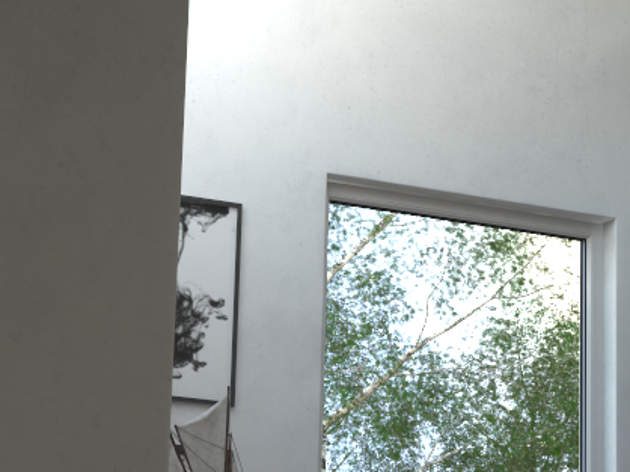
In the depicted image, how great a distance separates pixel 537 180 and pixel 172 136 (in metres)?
2.70

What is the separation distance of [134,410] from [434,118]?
268cm

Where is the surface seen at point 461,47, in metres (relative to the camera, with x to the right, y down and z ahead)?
(0.43, -0.56, 4.33)

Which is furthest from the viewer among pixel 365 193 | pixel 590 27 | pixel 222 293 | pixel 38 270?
pixel 590 27

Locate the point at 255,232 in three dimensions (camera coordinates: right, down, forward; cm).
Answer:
(-17, -1, 386)

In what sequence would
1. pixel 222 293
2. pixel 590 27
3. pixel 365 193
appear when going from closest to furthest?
1. pixel 222 293
2. pixel 365 193
3. pixel 590 27

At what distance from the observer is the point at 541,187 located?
4.35 m

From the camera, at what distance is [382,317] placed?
410cm

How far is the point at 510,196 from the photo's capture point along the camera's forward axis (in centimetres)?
429

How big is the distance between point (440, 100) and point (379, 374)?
0.85 metres

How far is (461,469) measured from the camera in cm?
411

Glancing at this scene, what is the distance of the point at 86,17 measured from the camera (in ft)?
5.77

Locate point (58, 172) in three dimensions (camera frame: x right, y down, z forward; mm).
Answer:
(-321, -85, 1690)

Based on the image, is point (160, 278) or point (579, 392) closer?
point (160, 278)

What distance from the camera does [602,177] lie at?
4.46 metres

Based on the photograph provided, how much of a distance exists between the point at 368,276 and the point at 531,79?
2.71ft

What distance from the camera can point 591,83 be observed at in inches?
178

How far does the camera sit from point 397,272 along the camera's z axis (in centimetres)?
416

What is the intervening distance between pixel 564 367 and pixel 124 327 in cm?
286

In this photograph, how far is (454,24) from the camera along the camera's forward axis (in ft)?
14.2

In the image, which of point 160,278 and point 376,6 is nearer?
point 160,278

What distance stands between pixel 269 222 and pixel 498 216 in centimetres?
80
